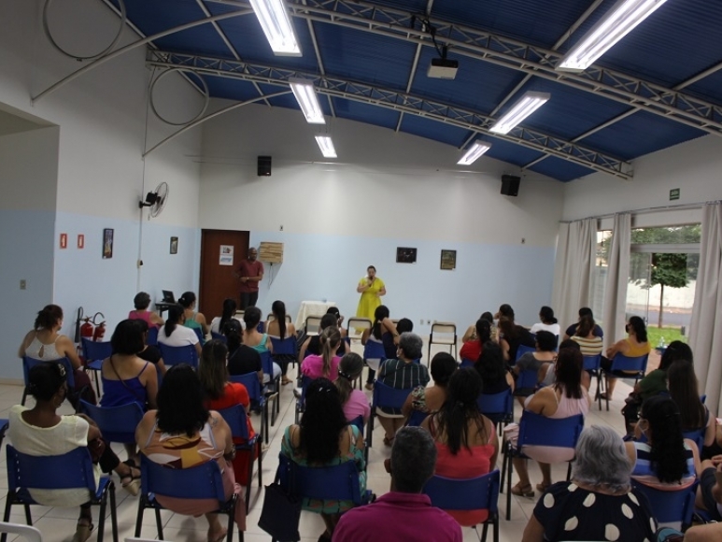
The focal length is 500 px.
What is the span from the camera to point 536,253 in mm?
10892

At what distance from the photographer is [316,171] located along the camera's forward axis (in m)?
10.7

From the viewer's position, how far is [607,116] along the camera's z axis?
22.0ft

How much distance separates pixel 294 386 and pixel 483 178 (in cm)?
662

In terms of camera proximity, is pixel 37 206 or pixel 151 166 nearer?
pixel 37 206

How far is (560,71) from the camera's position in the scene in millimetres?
5119

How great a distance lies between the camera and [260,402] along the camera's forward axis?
4.05 m

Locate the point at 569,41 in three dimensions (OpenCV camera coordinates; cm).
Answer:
(214, -236, 516)

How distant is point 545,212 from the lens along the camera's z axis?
1084cm

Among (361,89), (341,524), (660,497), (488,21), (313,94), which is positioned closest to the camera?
(341,524)

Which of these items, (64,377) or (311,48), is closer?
(64,377)

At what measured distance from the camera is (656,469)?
2441 mm

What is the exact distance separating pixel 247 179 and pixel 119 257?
403 centimetres

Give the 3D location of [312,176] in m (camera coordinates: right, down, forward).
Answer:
(-1.05, -2.04, 10.74)

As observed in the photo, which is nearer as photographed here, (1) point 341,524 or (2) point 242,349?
(1) point 341,524

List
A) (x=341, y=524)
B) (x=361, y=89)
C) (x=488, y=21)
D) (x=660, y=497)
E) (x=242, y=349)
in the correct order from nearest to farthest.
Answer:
(x=341, y=524)
(x=660, y=497)
(x=242, y=349)
(x=488, y=21)
(x=361, y=89)

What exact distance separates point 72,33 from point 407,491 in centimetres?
641

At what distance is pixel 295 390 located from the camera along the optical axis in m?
4.08

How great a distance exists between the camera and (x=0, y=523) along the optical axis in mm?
1641

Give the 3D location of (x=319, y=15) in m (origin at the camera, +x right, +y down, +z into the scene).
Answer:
(-0.48, -2.99, 5.85)

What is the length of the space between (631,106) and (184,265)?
821 centimetres

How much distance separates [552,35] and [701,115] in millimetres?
1907

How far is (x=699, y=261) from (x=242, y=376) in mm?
5771
